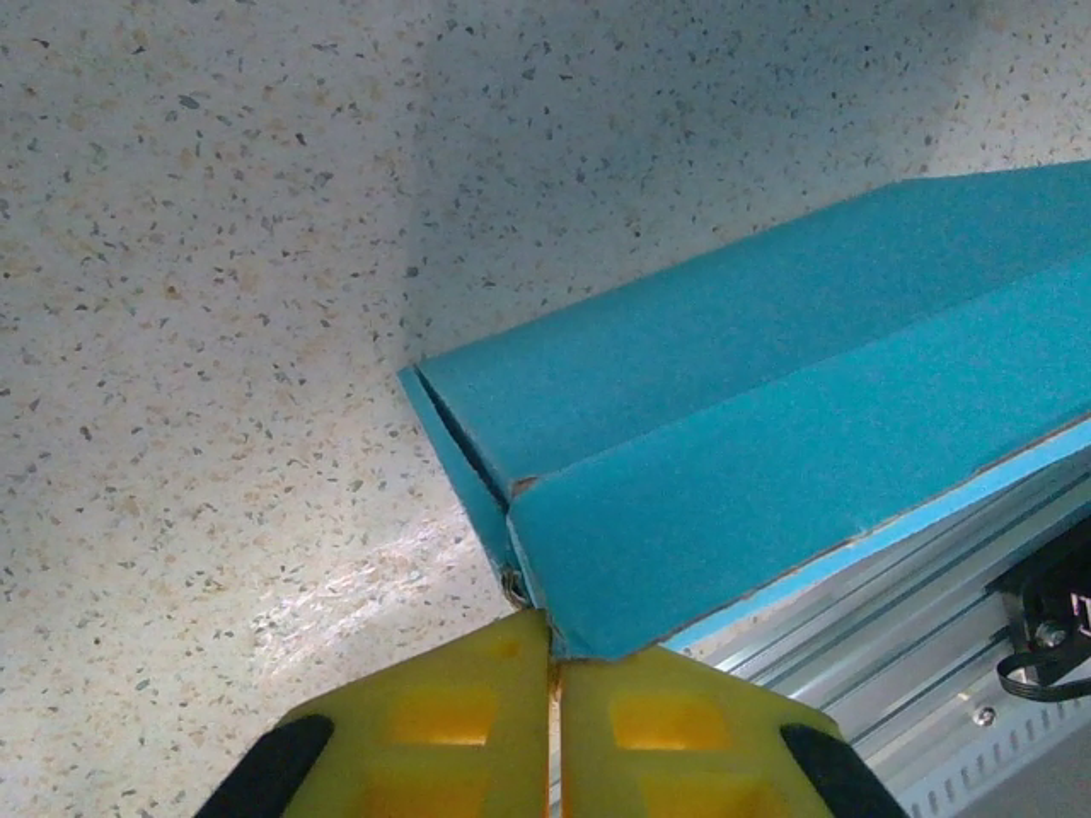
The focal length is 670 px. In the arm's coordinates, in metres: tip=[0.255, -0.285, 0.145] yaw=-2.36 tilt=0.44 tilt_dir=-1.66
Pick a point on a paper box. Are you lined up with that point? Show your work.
Paper box: pixel (767, 462)
Spot straight below the gripper: (417, 437)
Gap right in the image ~ 0.034 m
Gap up in the image ~ 0.024 m (measured in the arm's xy plane; from this camera angle, the point appears below the landing spot)
Image right, in the arm's axes = (cos(yaw), sin(yaw)) = (cos(-2.36), sin(-2.36)) = (-0.710, -0.704)
Image up, in the arm's axes = (-sin(yaw), cos(yaw)) = (0.704, -0.710)
Move = gap right * image right + gap up * image up = 0.034 * (-0.710, -0.704) + 0.024 * (0.704, -0.710) = (-0.007, -0.041) m
New position = tip + move = (0.255, -0.285) + (-0.007, -0.041) = (0.248, -0.326) m
Distance to move = sqrt((-0.007)**2 + (-0.041)**2) = 0.042 m
Lined up (within 0.02 m)? 0.042 >= 0.02, so no
